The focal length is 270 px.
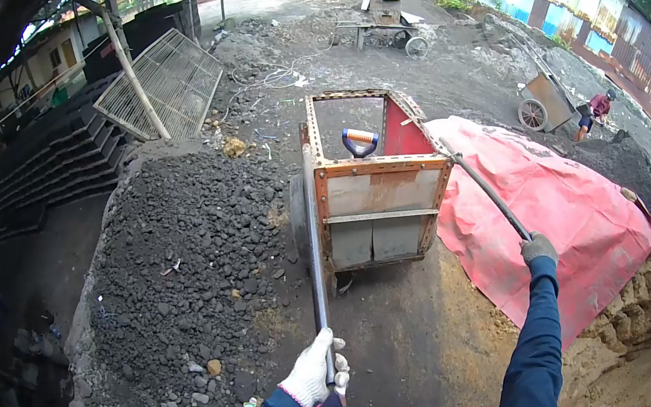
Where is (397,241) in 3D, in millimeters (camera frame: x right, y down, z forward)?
(317, 169, 1145)

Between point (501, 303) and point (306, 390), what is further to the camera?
point (501, 303)

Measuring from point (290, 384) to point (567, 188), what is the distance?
2.024m

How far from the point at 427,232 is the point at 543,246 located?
0.695 metres

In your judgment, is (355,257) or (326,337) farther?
(355,257)

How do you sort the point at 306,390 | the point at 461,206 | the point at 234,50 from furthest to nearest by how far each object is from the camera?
the point at 234,50
the point at 461,206
the point at 306,390

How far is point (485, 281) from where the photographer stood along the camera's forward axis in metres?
1.420

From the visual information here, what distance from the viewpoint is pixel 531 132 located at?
1919 millimetres

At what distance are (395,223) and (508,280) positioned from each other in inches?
38.81

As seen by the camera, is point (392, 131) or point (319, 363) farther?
point (392, 131)

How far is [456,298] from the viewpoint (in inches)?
56.48

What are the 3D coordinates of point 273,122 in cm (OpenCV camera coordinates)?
(-58.6, -91.1, 284.2)

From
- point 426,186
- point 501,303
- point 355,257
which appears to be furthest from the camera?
point 501,303

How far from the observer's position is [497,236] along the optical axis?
4.767 feet

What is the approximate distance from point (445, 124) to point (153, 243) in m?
2.482

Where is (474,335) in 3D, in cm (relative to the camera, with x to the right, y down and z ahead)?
(88.5, 77.6, 126.4)

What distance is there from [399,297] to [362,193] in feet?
2.743

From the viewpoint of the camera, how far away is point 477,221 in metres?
1.574

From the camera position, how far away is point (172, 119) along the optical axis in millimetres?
2348

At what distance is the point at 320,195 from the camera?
923mm

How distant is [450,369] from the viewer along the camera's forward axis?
1.123 meters

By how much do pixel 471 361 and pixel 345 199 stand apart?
1201mm

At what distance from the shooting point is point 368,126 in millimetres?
2663
